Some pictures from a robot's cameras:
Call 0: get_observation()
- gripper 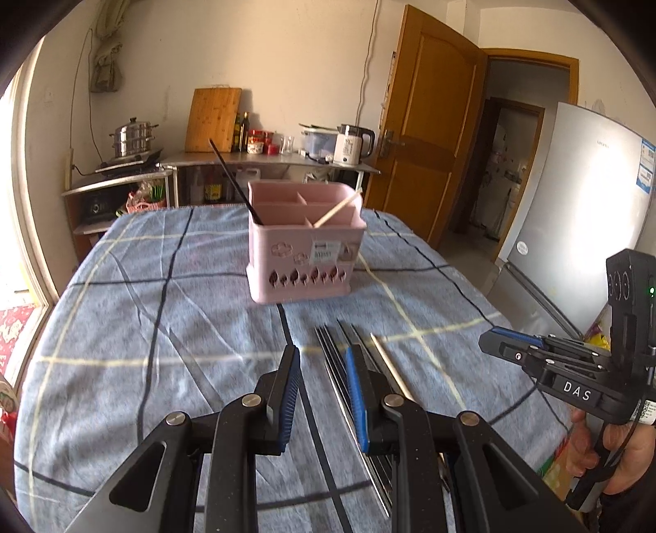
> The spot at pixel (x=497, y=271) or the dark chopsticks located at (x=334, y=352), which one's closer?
dark chopsticks located at (x=334, y=352)
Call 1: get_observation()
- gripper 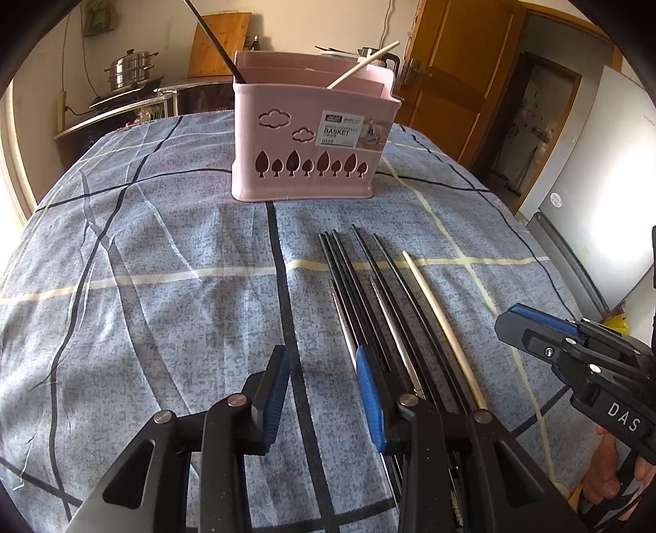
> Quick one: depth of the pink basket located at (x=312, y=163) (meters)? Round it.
0.21
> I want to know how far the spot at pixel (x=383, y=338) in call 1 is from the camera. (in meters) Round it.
0.15
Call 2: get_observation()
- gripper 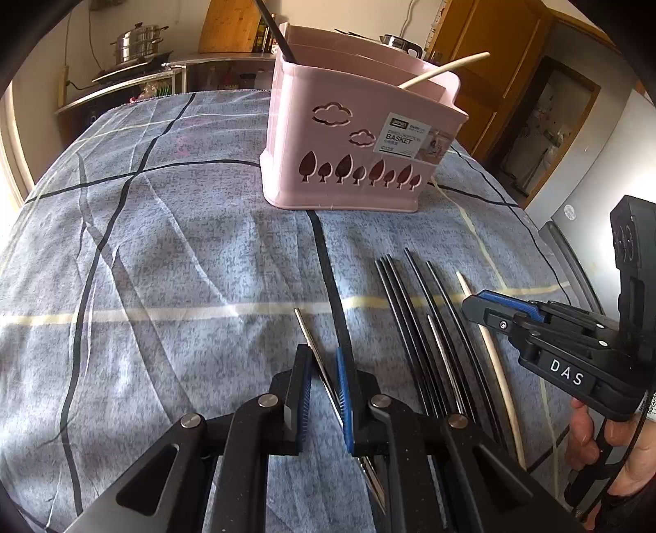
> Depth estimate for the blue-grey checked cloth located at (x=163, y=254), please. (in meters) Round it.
0.14
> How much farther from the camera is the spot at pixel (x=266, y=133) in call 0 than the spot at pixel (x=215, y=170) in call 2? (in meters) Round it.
1.19
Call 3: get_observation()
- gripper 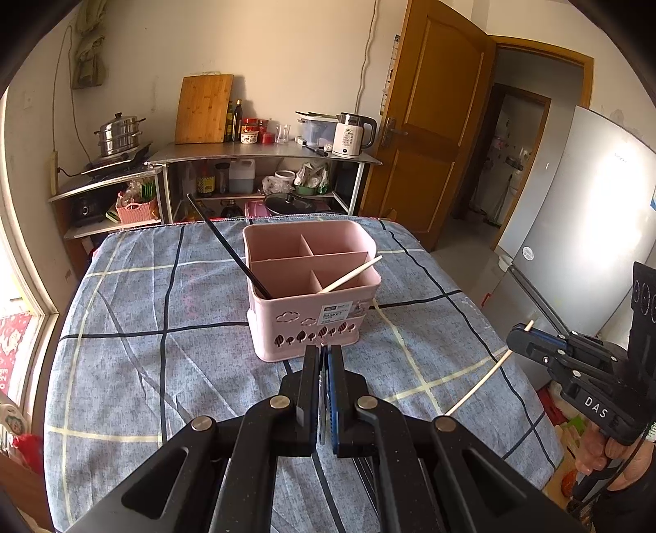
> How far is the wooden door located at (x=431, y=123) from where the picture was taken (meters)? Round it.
1.24
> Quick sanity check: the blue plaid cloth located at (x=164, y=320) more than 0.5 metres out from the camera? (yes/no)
no
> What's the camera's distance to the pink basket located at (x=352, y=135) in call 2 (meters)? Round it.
0.15
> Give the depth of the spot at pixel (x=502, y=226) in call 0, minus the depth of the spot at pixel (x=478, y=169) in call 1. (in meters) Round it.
0.75
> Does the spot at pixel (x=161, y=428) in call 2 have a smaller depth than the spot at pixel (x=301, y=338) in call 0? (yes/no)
yes
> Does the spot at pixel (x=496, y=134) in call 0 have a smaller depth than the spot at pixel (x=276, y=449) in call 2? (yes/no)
no
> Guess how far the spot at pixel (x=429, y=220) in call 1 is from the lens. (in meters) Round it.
0.25
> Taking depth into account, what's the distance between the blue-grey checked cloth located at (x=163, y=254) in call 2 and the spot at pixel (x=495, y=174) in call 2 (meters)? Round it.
3.64
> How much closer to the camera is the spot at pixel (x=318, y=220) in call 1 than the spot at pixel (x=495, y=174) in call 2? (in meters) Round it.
2.30
